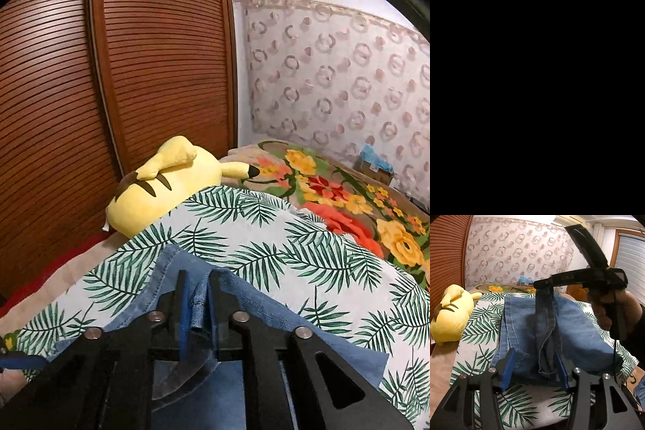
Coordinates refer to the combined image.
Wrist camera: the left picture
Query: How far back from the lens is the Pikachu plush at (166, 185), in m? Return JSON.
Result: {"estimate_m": 0.576}
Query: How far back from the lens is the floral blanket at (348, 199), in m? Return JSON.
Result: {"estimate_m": 0.923}
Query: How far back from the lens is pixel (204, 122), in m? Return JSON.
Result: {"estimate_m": 0.907}
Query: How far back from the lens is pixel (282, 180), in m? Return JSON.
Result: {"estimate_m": 1.005}
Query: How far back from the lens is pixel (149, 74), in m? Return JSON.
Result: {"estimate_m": 0.586}
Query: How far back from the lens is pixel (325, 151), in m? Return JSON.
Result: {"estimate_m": 1.611}
